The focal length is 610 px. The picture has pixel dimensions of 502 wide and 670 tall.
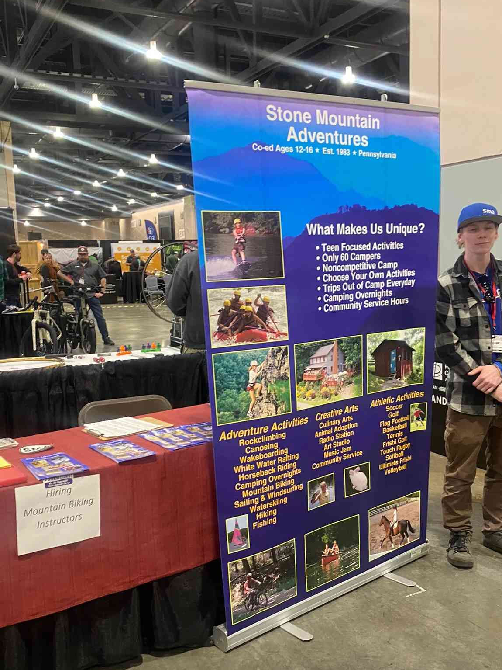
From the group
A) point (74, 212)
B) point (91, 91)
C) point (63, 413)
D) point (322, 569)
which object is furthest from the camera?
point (74, 212)

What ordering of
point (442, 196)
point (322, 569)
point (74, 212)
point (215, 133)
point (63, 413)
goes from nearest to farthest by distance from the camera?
point (215, 133) → point (322, 569) → point (63, 413) → point (442, 196) → point (74, 212)

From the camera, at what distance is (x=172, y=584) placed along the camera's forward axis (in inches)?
82.0

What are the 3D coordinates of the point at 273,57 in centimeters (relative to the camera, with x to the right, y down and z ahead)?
(35, -421, 947)

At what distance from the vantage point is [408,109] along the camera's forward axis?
2.44 metres

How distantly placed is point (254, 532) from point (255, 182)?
1.20m

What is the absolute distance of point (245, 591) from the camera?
212 centimetres

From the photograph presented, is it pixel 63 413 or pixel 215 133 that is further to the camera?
pixel 63 413

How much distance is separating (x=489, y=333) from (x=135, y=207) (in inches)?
1226

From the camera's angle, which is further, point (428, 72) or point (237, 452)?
point (428, 72)

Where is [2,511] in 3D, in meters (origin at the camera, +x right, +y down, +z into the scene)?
(-0.71, 0.50, 1.73)

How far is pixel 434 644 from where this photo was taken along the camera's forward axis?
2.07 metres

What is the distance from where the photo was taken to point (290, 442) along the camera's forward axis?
2202 millimetres

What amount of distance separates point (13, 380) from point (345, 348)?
6.35ft

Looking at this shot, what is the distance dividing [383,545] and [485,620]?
499mm

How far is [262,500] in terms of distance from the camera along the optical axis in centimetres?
215

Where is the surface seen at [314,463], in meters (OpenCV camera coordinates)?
(0.24, 0.49, 2.28)

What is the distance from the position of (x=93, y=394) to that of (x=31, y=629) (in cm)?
186

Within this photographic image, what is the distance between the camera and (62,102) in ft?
43.7

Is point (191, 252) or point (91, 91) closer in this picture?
point (191, 252)

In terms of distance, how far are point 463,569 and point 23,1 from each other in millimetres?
7973

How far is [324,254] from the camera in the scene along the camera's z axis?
7.29ft

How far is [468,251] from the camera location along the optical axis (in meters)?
2.63
